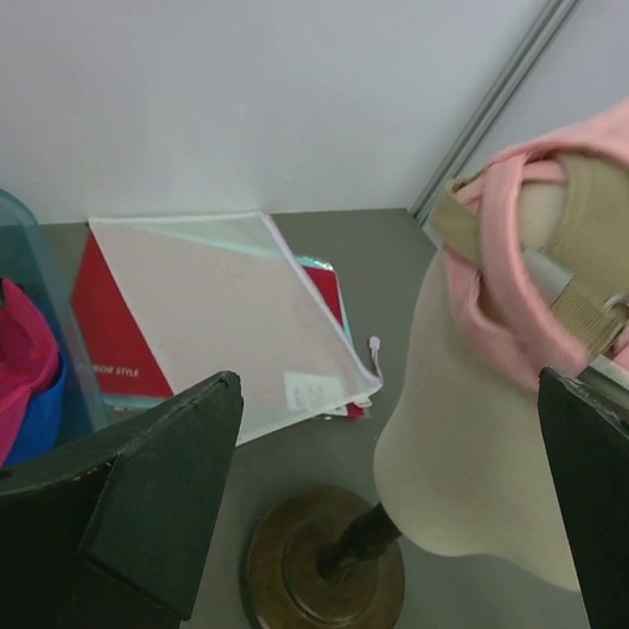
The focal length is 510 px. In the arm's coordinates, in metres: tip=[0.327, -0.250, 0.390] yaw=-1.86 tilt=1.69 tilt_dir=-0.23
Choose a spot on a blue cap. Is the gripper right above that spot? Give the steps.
Blue cap: pixel (42, 406)
Going straight down, the gripper lands: below the image
Gap right in the image ≈ -0.147 m
Gap up in the image ≈ 0.132 m
Image right, in the arm's axes = (cos(yaw), sin(yaw)) = (cos(-1.86), sin(-1.86)) = (-0.285, -0.958)
Image up, in the arm's axes = (-sin(yaw), cos(yaw)) = (0.958, -0.285)
Move = gap right × image right + gap up × image up = -0.147 × (-0.285, -0.958) + 0.132 × (0.958, -0.285) = (0.168, 0.103) m
New position = tip + move = (0.327, -0.250) + (0.168, 0.103) = (0.495, -0.147) m
Length of the move = √(0.168² + 0.103²) = 0.197 m
Lined up (within 0.02 m)? 0.197 ≥ 0.02, so no
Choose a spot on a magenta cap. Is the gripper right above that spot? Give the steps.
Magenta cap: pixel (4, 380)
Going straight down, the gripper lands: below the image
Gap right in the image ≈ -0.187 m
Gap up in the image ≈ 0.160 m
Image right, in the arm's axes = (cos(yaw), sin(yaw)) = (cos(-1.86), sin(-1.86)) = (-0.285, -0.958)
Image up, in the arm's axes = (-sin(yaw), cos(yaw)) = (0.958, -0.285)
Move = gap right × image right + gap up × image up = -0.187 × (-0.285, -0.958) + 0.160 × (0.958, -0.285) = (0.207, 0.134) m
New position = tip + move = (0.327, -0.250) + (0.207, 0.134) = (0.534, -0.116) m
Length of the move = √(0.207² + 0.134²) = 0.247 m
Lined up (within 0.02 m)? 0.247 ≥ 0.02, so no
